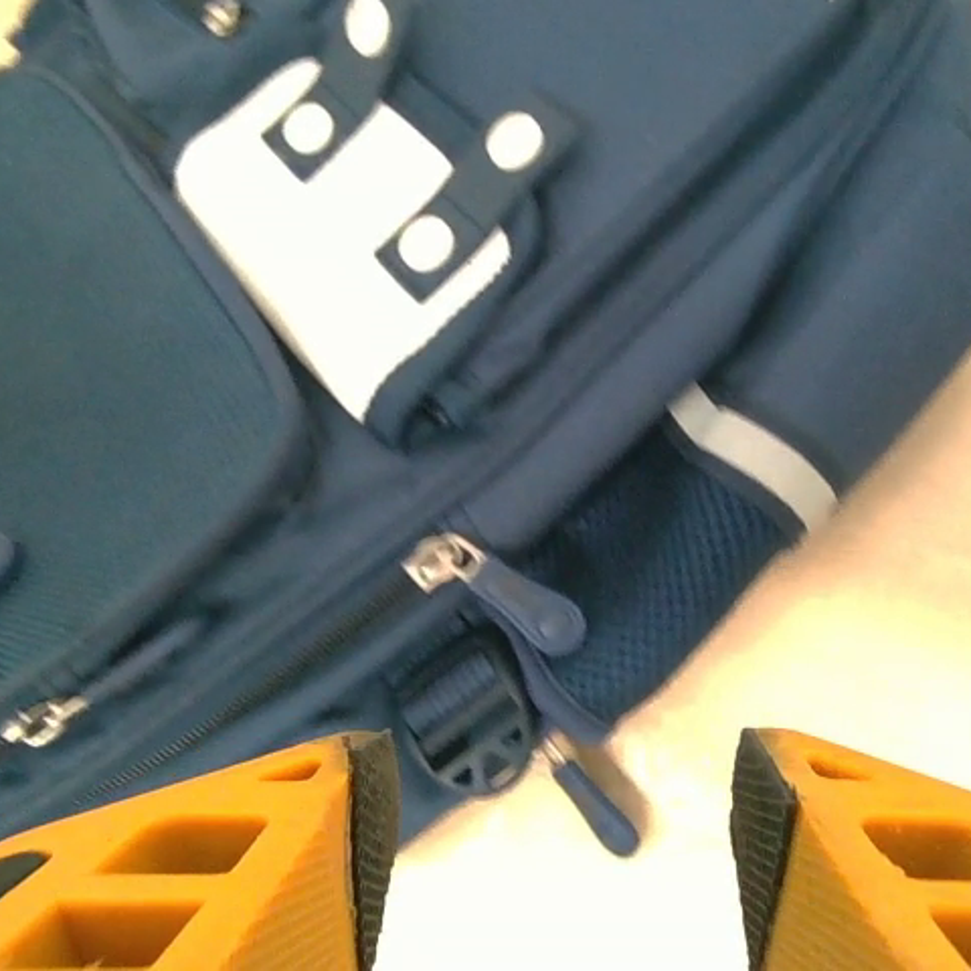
> Which of the two, the bag seen at (x=98, y=405) or the black buckle seen at (x=464, y=719), is closer to the fingers of the gripper?
the black buckle
